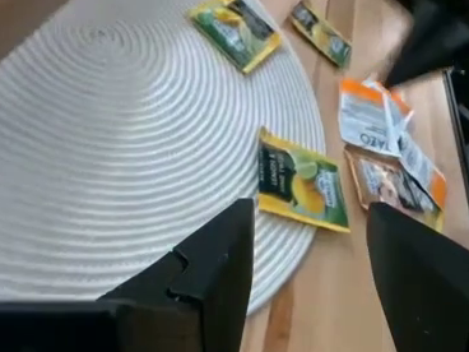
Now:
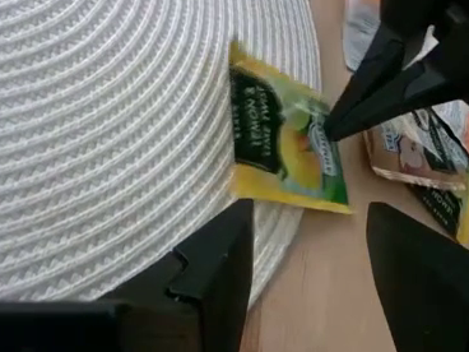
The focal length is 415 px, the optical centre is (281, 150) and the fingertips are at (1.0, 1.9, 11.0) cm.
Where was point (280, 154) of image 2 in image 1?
[292, 190]
